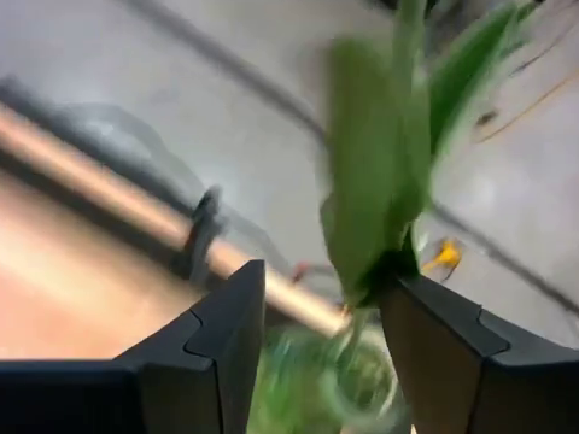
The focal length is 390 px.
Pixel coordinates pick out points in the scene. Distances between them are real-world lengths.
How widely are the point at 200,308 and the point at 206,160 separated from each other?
1.331 meters

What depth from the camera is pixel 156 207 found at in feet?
0.975

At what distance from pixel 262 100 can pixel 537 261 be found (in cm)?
152.6

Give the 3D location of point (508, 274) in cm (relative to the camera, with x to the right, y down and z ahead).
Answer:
(100.0, 26.1, 177.5)

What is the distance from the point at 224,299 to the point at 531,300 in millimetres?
2057

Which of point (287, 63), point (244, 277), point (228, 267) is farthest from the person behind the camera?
point (287, 63)

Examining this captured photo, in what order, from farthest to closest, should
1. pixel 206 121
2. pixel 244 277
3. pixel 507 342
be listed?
pixel 206 121, pixel 244 277, pixel 507 342

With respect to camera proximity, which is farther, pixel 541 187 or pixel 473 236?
pixel 541 187

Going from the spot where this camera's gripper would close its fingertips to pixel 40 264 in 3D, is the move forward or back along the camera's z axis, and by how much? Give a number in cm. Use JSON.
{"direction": "forward", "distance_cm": 15.1}

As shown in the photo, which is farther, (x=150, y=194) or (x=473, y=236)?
(x=473, y=236)

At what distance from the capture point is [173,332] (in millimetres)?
66

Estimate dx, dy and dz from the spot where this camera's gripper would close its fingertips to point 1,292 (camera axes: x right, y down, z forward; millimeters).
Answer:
(-192, 29, 136)

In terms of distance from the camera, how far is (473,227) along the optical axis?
180.4 centimetres

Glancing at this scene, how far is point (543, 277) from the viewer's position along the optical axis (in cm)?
186.4

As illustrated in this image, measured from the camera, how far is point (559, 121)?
2592 millimetres

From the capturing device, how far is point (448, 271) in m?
1.606

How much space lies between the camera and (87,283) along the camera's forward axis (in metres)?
0.267

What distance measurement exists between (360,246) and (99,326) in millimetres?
225

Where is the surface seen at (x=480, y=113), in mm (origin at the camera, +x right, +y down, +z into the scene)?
(1092, -589, 2220)

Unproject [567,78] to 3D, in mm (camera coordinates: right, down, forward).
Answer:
(2097, -1041, 2912)

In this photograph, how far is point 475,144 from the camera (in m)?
2.085

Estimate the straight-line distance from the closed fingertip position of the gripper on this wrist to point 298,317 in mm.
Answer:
203

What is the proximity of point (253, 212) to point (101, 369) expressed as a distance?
1.327m

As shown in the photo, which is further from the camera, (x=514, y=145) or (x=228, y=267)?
(x=514, y=145)

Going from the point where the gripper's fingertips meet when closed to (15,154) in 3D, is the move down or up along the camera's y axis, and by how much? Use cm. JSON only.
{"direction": "up", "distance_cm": 6.1}

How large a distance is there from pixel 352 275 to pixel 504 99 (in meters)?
2.748

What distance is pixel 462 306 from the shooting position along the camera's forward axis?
77mm
